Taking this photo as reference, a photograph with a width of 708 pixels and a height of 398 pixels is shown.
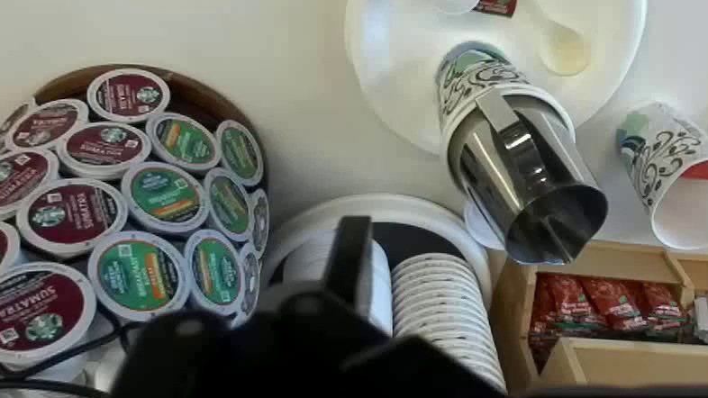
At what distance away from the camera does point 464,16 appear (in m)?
0.485

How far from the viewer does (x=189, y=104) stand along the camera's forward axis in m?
0.480

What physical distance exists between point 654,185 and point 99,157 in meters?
0.387

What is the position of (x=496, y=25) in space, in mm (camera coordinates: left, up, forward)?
(-109, 132, 490)

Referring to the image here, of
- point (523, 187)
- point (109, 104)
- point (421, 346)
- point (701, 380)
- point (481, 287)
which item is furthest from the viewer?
point (481, 287)

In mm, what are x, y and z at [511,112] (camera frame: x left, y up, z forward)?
(-94, 52, 386)

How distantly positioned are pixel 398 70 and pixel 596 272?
0.275 m

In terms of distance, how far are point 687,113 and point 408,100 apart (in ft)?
0.809

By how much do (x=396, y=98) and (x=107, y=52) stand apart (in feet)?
0.700

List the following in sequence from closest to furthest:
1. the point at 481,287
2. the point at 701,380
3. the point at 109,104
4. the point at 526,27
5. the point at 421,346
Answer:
the point at 421,346 → the point at 109,104 → the point at 526,27 → the point at 701,380 → the point at 481,287

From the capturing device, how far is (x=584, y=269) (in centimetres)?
60.6

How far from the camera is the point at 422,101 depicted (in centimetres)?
52.3

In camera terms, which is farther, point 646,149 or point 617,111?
point 617,111

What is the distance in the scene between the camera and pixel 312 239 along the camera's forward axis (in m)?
0.556

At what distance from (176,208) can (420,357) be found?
1.055ft

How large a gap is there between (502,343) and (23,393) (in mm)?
424

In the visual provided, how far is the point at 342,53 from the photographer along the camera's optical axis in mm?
501

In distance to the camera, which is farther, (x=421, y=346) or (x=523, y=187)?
(x=523, y=187)

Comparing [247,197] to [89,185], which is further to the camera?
[247,197]

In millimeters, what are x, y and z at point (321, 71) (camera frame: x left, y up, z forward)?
(25, 98, 509)

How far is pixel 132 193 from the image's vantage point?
1.260ft

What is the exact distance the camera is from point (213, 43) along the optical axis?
0.493 metres

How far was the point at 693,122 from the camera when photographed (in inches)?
21.61
